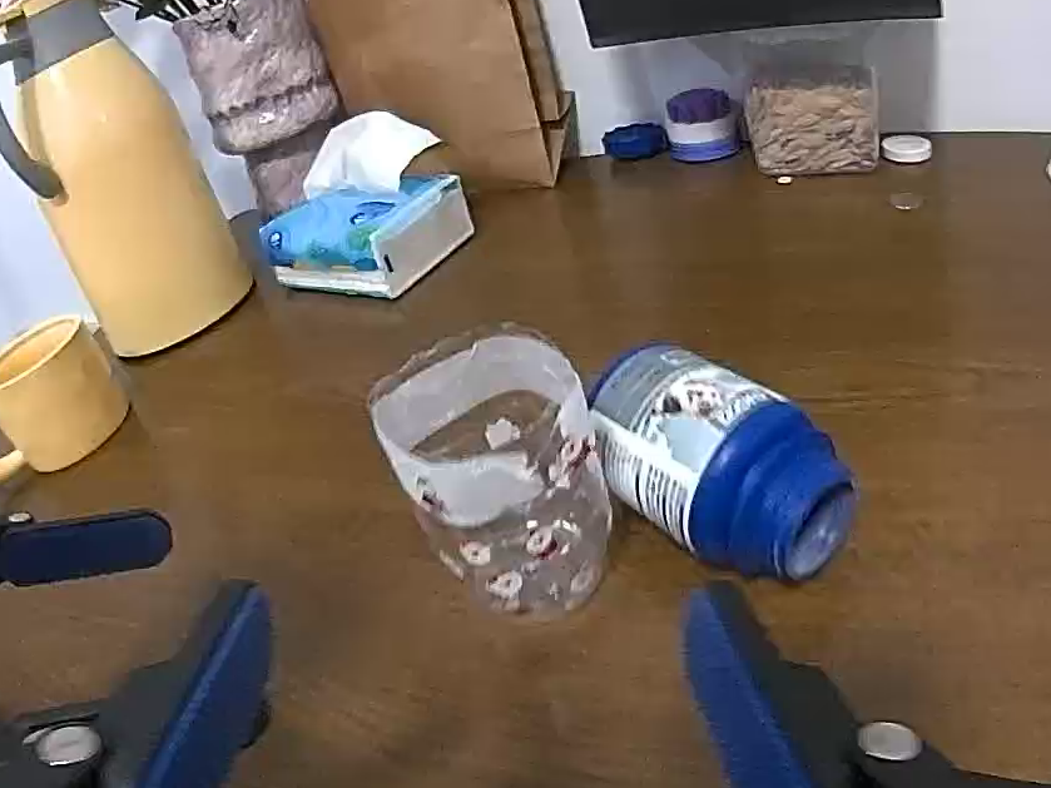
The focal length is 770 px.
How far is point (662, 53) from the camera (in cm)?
59.9
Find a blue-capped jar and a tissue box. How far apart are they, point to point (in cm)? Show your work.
Blue-capped jar: at (715, 456), depth: about 23.7 cm
Tissue box: at (430, 224), depth: about 54.2 cm
Offset in the image plane: about 17.6 cm
Depth offset = 54.2 - 23.7 = 30.5 cm
Straight-line distance = sqrt(offset in the image plane^2 + depth offset^2) = sqrt(17.6^2 + 30.5^2) = 35.2 cm
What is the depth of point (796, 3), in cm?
41.3
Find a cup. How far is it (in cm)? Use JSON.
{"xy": [54, 394], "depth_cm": 45.9}
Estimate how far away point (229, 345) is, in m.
0.558
